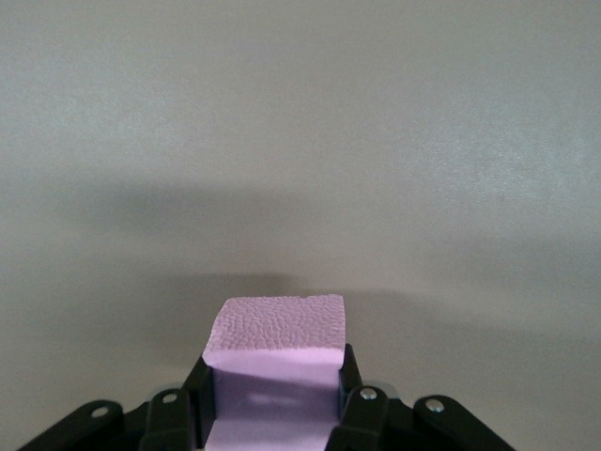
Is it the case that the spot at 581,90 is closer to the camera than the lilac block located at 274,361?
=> no
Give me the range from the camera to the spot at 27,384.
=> around 278 mm
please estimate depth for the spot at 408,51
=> around 225 mm
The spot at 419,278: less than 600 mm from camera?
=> yes
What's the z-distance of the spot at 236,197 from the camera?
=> around 245 mm
